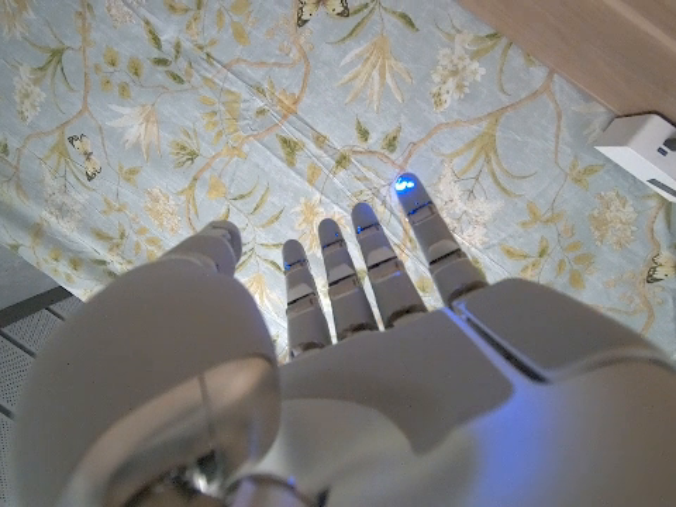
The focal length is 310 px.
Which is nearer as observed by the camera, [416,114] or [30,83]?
[416,114]

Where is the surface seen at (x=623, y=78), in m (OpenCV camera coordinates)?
(0.345, -0.196, 0.402)

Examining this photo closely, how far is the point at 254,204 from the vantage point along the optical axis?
0.592m

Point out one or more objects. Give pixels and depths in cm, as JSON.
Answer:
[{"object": "white power strip", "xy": [668, 152], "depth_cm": 42.5}]

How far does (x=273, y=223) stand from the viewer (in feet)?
1.950

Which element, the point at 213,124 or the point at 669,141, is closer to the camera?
the point at 669,141

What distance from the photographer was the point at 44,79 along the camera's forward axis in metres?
0.595

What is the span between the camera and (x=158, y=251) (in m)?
0.647

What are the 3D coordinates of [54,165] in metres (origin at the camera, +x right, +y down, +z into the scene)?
(-0.594, -0.169, 0.636)

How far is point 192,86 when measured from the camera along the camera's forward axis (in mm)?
556

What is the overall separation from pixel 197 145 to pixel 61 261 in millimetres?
432

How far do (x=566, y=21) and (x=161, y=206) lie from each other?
2.240 ft

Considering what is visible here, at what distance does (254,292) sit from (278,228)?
13.6cm

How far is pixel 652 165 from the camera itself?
17.02 inches

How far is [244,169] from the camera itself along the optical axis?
0.578 metres

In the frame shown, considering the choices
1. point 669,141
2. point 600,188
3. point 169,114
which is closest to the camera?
point 669,141

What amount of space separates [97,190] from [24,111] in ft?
0.655

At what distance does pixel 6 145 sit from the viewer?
2.103ft
